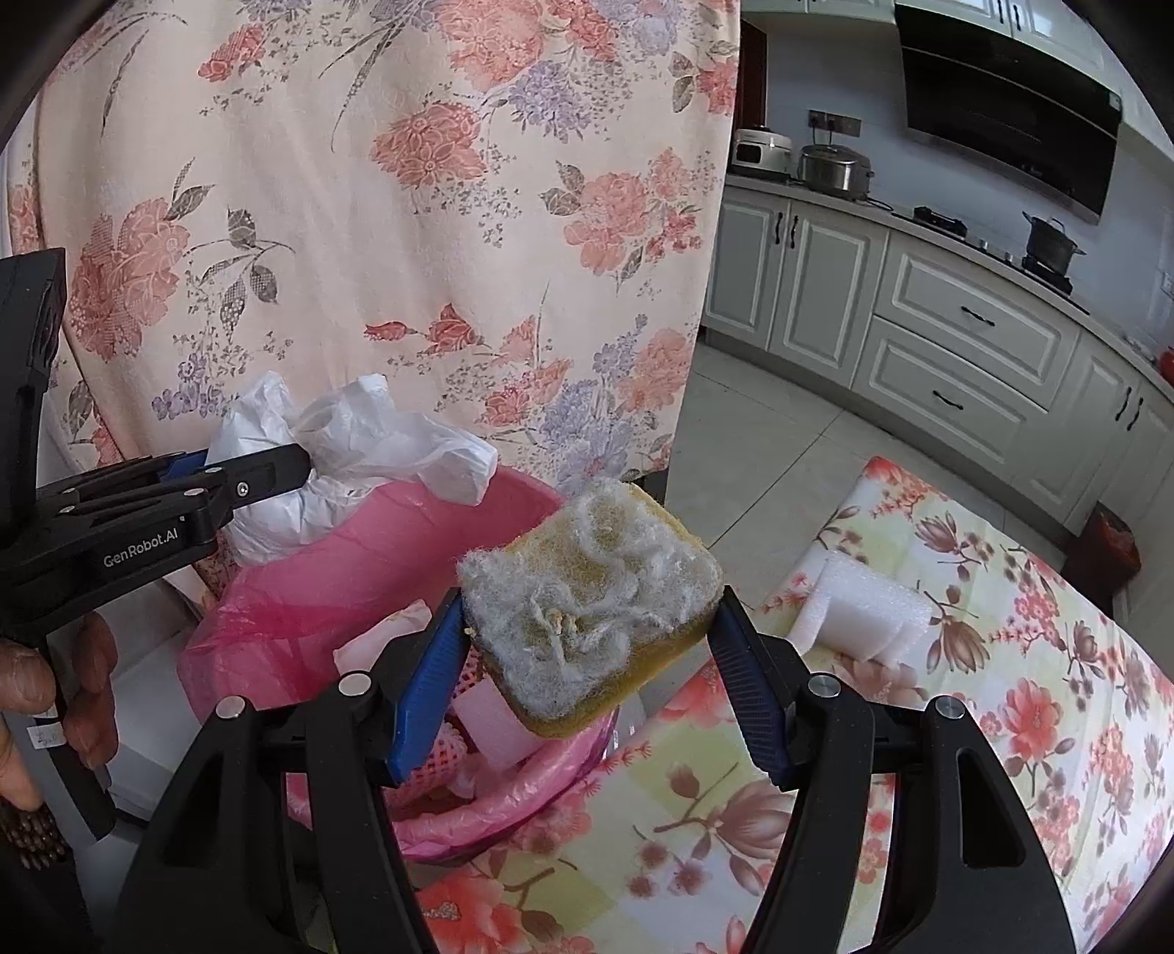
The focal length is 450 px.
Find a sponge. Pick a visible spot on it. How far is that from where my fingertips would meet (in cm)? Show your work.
Where the fingertips would meet: at (593, 610), depth ~ 12.9 cm
Sponge: at (593, 601), depth ~ 10.3 cm
Ahead = object depth - fingertip depth = 10.3 - 12.9 = -2.6 cm
Right of the fingertips ~ 0.0 cm
Down from the fingertips ~ -0.9 cm
Straight-line distance = sqrt(ahead**2 + right**2 + down**2) = sqrt((-2.6)**2 + 0.0**2 + (-0.9)**2) = 2.8 cm
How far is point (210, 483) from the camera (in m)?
0.109
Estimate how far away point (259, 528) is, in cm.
15.0
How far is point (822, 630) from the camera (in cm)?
24.7
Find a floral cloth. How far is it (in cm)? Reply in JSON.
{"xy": [658, 853], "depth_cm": 17.6}
